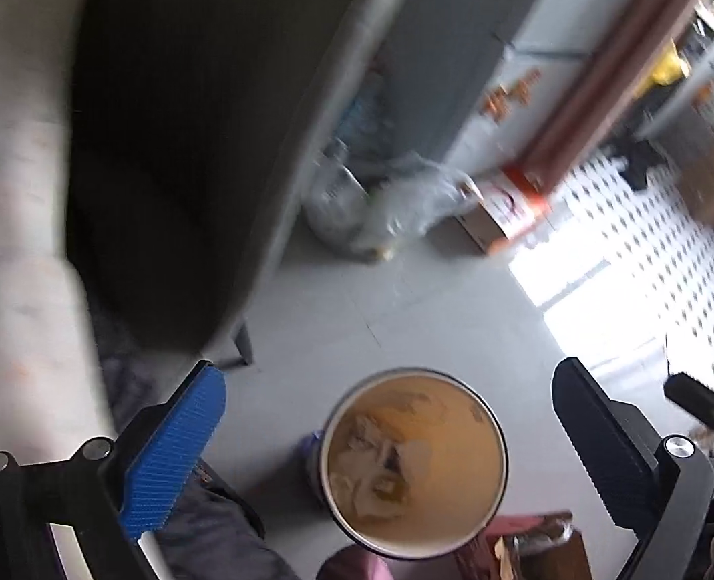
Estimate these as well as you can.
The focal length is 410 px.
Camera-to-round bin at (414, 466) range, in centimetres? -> 63.6
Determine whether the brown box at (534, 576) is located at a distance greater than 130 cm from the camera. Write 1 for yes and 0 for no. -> 0
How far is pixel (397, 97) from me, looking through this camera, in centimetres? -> 97.7
